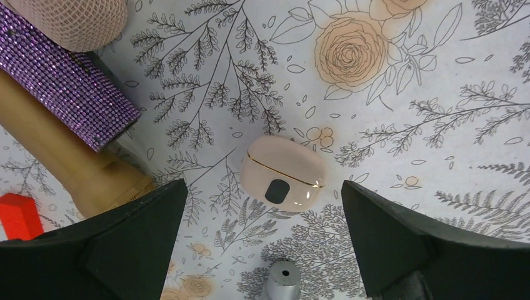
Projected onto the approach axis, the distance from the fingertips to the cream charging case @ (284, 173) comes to 0.5 in.
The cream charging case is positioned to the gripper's right.
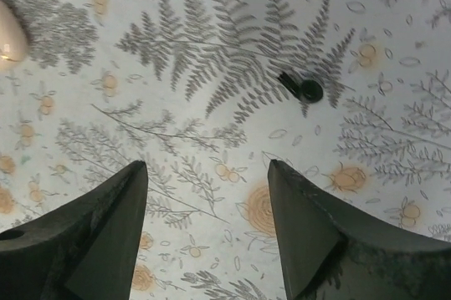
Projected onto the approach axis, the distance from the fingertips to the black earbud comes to 3.0 in.
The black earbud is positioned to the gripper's right.
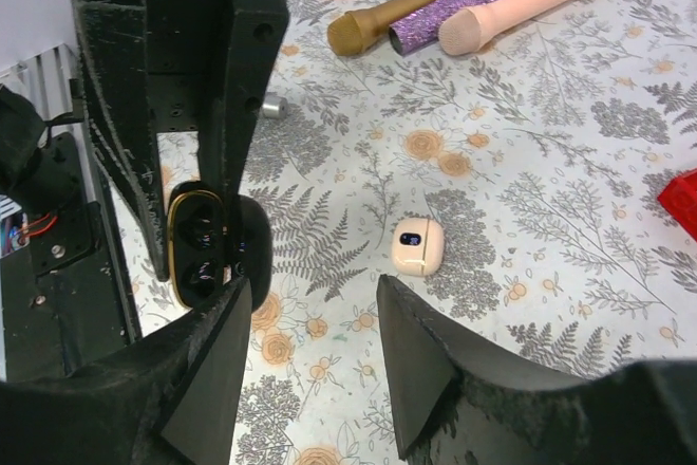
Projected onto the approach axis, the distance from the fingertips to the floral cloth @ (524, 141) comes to 11.0 in.
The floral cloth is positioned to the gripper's right.
